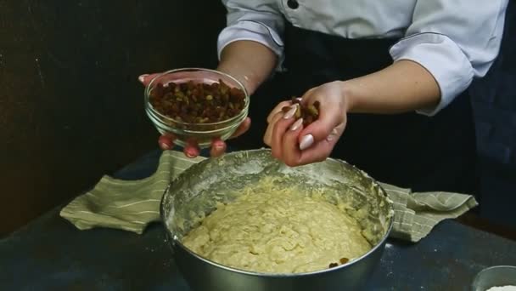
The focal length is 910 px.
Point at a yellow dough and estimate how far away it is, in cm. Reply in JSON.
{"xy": [277, 233], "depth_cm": 107.6}
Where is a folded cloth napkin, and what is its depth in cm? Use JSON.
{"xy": [148, 195], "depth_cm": 124.7}
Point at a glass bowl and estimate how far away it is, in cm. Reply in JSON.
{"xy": [193, 128], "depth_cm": 104.5}
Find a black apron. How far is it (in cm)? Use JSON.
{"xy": [386, 134], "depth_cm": 139.2}
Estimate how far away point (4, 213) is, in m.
1.316
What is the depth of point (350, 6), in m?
1.284
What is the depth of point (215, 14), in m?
1.639
